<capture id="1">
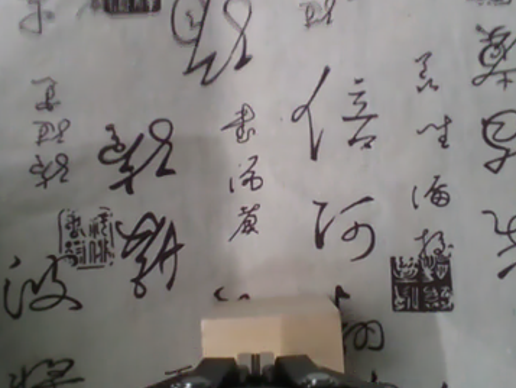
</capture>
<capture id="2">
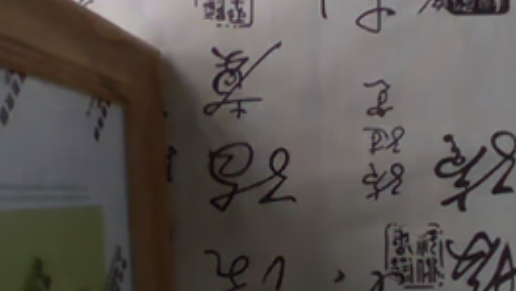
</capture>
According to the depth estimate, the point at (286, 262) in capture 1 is 332 millimeters from the camera.
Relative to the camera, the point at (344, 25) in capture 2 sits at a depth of 427 millimeters.
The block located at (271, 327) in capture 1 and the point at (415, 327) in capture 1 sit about 93 millimeters from each other.
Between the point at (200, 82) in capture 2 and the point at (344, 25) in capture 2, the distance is 74 millimeters.
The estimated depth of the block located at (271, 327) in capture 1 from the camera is 276 millimeters.
